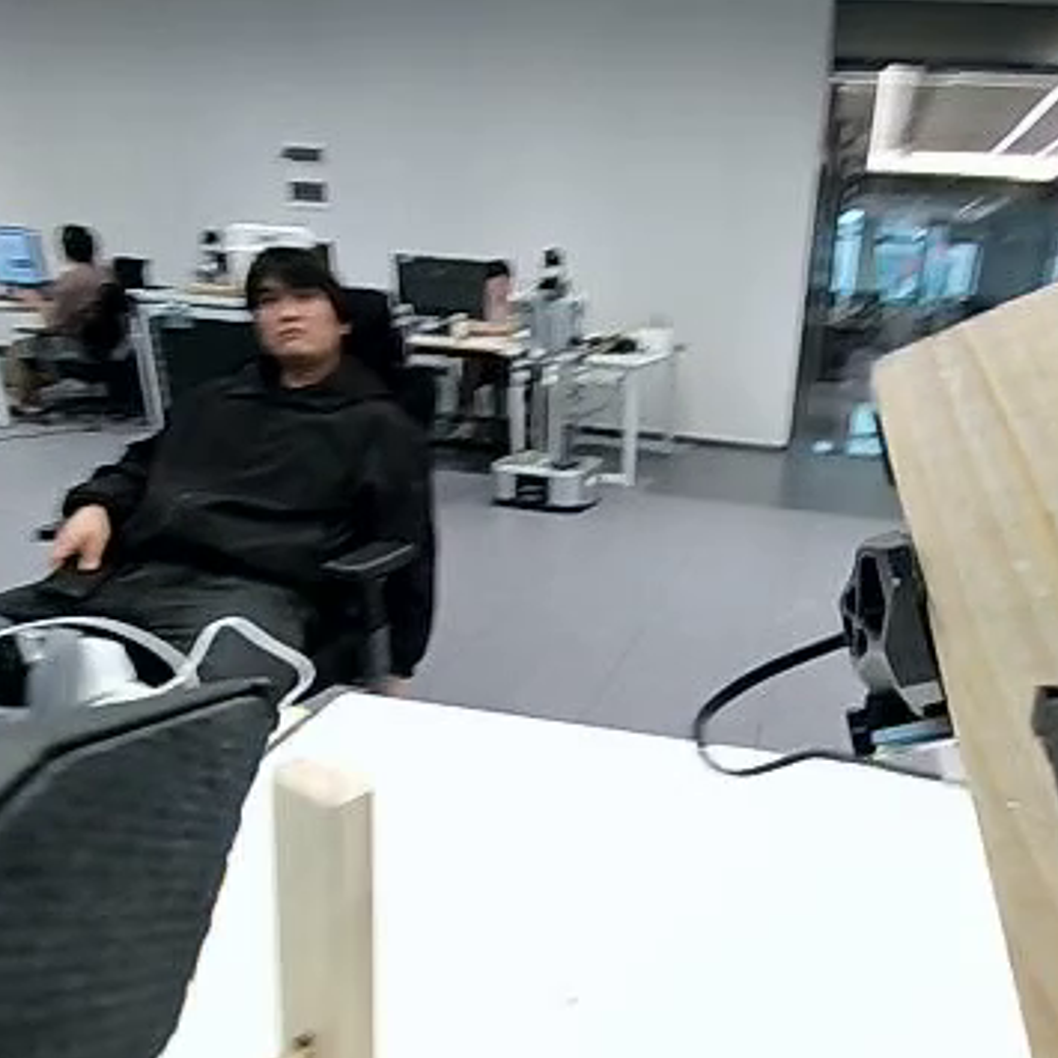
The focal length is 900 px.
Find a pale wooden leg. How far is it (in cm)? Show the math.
Pixel: (323, 806)
Edge pixels: (283, 1030), (370, 1029)
Apparent span = sqrt((370 - 283)^2 + (1030 - 1029)^2) = 87 px
Actual span ≈ 2.8 cm
Distance from the camera = focal length * actual span / apparent span = 900 * 2.8 / 87 = 29.0 cm
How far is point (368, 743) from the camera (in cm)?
78.9
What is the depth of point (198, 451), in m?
1.666
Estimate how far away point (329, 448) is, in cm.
168.5
